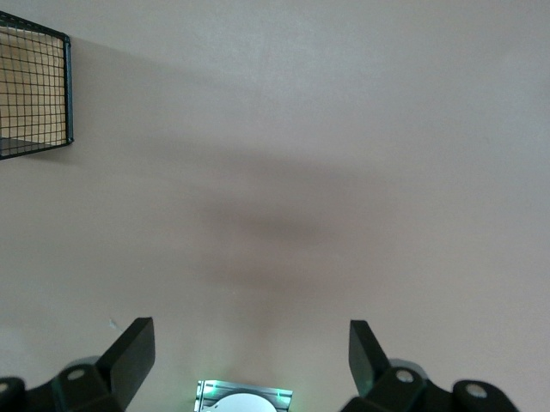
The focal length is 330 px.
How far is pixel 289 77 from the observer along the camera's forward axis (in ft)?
1.62

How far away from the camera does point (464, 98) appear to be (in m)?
0.51

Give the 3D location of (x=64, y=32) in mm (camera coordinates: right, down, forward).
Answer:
(-303, -250, 469)

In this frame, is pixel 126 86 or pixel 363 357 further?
pixel 126 86

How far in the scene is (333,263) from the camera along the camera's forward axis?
593mm

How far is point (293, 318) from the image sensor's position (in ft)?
2.06

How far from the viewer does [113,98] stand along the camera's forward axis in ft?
1.64

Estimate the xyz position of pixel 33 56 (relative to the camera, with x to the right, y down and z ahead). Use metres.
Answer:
(-0.336, -0.208, 0.454)

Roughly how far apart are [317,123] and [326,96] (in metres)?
0.04

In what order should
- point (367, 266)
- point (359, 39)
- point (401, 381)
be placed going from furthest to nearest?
point (367, 266) → point (359, 39) → point (401, 381)

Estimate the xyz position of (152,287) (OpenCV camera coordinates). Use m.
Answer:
(-0.226, 0.145, 0.601)

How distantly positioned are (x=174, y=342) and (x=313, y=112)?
0.50 m

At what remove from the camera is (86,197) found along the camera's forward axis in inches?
21.49

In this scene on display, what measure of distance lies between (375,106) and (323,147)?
0.10 m

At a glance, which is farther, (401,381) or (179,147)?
(179,147)

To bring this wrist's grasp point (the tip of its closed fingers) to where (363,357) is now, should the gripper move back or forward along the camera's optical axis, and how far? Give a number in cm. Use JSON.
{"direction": "back", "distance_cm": 4.2}

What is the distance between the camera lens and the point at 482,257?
59.6 centimetres

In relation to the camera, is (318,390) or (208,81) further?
(318,390)

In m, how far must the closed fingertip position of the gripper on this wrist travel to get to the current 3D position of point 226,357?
0.55

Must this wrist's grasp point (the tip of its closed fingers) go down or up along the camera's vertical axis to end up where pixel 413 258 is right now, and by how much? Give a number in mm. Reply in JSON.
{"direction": "down", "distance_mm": 33}

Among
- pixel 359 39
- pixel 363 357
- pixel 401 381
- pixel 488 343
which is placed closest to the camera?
pixel 401 381

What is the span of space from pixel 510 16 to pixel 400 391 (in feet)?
1.92

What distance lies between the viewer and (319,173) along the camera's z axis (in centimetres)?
54.1

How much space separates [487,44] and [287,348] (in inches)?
24.30

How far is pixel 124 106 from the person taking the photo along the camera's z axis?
50.3 cm

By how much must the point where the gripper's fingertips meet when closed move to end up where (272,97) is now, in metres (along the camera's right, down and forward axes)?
(0.004, -0.226, 0.338)

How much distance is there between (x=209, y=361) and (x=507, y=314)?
589 mm
